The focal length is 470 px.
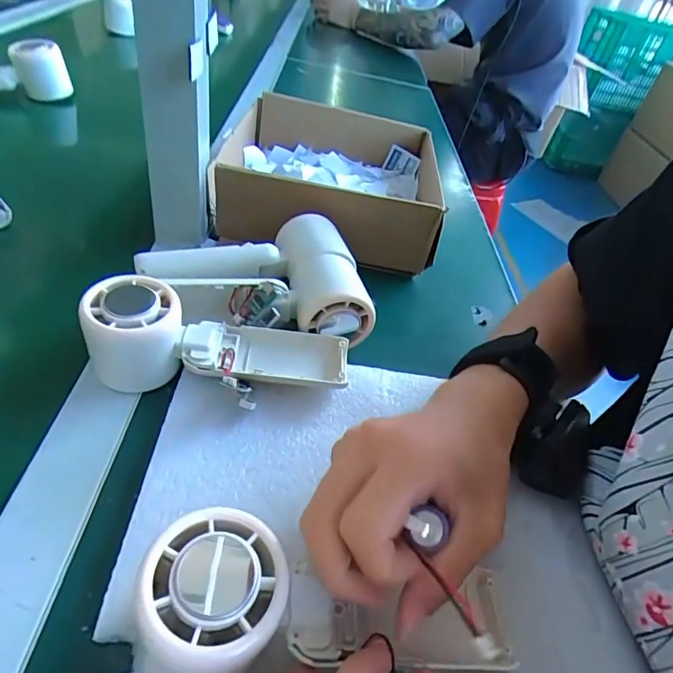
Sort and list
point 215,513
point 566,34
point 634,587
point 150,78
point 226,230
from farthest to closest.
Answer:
1. point 566,34
2. point 226,230
3. point 150,78
4. point 634,587
5. point 215,513

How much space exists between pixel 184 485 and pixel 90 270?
0.634 metres

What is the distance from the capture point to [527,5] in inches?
44.79

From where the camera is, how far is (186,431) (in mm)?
278

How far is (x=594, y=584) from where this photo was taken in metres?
0.244

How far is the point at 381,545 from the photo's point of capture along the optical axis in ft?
0.561

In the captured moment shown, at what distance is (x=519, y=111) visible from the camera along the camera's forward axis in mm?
1288

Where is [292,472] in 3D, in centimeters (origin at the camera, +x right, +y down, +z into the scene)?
(-2.5, 7.9, 27.2)

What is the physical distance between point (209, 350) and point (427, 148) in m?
0.429

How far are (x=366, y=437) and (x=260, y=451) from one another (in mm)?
94

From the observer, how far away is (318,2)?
1.325 m

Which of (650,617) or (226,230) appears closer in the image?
(650,617)

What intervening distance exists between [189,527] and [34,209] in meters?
0.689

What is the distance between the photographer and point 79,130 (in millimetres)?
648

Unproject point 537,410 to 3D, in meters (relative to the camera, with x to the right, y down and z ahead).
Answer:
(0.119, 0.044, 0.278)

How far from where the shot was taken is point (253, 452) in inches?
10.86

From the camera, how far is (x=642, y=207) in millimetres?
284

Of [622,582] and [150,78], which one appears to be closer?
[622,582]

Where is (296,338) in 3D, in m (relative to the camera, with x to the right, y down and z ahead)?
(-0.028, 0.002, 0.328)

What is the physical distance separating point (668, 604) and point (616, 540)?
0.099 feet

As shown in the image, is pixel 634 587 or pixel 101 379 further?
pixel 101 379

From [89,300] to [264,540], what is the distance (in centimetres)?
17.8

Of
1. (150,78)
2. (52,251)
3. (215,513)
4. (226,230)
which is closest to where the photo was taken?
(215,513)
